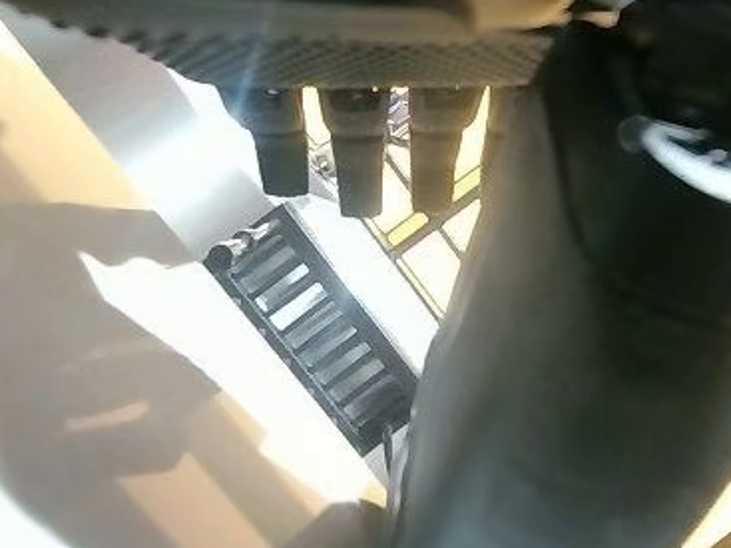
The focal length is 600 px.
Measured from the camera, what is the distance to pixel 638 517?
65mm

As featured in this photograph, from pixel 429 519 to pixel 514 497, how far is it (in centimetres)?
1.7

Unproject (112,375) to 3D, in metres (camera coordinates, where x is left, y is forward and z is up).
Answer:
(0.040, 0.102, -0.016)

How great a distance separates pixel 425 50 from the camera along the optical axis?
0.231 feet

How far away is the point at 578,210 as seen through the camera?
0.169 feet

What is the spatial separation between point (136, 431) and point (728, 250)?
8.7 centimetres

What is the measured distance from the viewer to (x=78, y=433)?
0.300 ft

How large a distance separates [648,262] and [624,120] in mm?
12

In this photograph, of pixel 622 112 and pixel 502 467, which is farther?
pixel 502 467

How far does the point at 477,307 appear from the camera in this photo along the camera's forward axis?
2.61 inches

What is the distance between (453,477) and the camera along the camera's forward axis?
0.08 m

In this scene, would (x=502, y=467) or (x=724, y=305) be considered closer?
(x=724, y=305)

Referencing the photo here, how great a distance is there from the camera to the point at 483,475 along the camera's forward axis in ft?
0.24

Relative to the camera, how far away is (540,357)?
60mm

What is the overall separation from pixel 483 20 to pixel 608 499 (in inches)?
2.01

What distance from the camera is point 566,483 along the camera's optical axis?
0.07 m

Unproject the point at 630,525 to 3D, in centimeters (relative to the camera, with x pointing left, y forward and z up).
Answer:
(-2.9, 6.6, -2.8)

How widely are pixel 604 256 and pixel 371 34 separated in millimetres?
34

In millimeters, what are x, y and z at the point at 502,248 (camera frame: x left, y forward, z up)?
(-14, 61, 2)
